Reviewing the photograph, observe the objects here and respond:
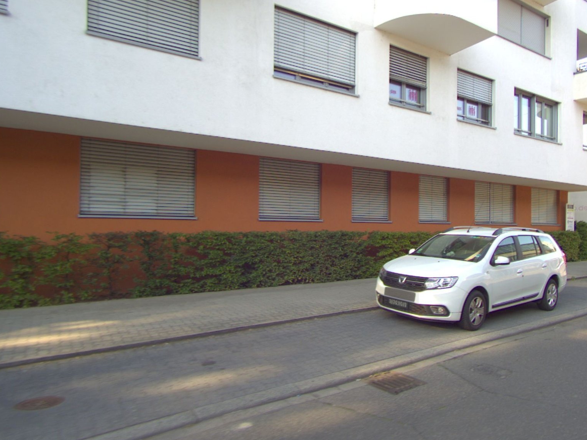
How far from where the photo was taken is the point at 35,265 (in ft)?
24.3

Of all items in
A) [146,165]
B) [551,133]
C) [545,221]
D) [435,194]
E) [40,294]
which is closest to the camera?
[40,294]

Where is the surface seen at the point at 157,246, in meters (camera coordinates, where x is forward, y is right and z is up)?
(8.05, -2.86, -0.53)

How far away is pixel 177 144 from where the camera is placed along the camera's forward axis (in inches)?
336

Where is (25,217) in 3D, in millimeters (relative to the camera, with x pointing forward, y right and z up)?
(7313, -5059, 44)

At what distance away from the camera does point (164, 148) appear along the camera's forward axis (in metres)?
8.63

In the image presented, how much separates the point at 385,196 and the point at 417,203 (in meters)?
1.54

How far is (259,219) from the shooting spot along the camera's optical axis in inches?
379

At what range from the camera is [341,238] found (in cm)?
1022

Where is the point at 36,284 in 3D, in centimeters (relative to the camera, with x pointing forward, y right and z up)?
(730, -484, -117)

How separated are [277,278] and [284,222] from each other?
157 centimetres

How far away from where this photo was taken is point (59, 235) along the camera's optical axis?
281 inches

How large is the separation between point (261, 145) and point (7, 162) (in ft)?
15.7

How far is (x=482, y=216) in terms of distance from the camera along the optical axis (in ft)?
47.2

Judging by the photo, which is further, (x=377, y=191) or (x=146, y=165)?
(x=377, y=191)

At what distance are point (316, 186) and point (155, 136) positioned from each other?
15.0 ft

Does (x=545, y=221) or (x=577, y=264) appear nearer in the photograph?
(x=577, y=264)

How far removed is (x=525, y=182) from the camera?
604 inches

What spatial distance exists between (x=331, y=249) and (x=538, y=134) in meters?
9.97

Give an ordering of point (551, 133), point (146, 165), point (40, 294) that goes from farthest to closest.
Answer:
point (551, 133) → point (146, 165) → point (40, 294)

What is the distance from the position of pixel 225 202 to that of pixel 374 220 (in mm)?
4738

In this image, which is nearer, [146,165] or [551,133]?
[146,165]

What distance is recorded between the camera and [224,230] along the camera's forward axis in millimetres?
9193
